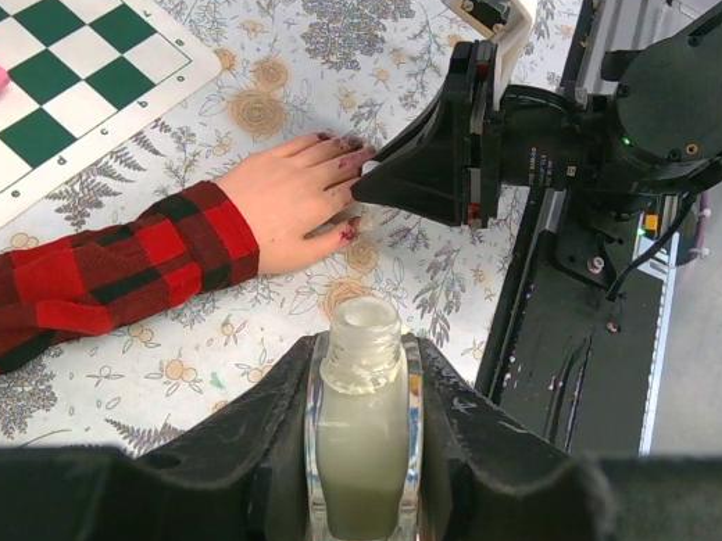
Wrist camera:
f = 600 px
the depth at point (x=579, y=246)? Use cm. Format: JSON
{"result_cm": 49.8}
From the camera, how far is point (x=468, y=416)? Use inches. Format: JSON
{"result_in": 3.7}
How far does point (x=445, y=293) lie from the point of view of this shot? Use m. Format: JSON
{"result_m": 0.461}
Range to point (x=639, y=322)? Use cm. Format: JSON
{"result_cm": 49.3}
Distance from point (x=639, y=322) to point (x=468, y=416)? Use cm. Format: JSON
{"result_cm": 45.3}
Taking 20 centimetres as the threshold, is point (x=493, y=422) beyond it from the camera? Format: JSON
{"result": false}
